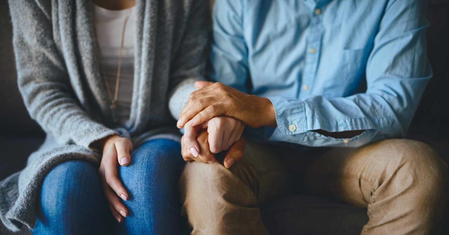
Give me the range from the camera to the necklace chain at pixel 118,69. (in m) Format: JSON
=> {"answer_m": 0.709}
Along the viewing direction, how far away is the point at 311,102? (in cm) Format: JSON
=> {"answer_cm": 57.8}
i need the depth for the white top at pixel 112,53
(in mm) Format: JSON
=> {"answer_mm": 704}
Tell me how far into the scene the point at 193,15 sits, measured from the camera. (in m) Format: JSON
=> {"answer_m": 0.719}
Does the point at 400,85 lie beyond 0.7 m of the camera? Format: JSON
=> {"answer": false}
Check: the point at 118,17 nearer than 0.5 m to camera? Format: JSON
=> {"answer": false}
